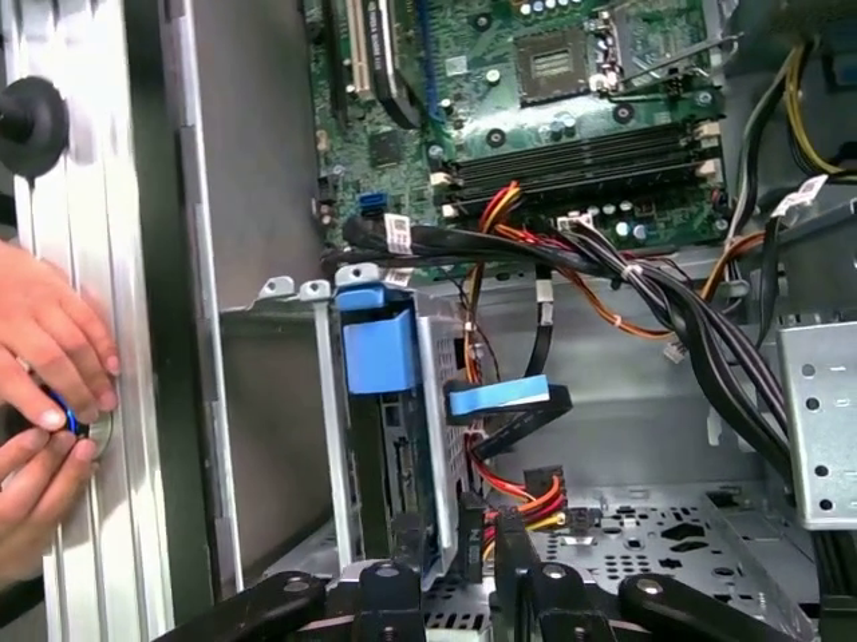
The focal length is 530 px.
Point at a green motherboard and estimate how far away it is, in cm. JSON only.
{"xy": [518, 94], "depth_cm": 32.2}
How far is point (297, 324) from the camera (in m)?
0.31
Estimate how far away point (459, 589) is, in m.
0.22
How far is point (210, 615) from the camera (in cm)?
9.6
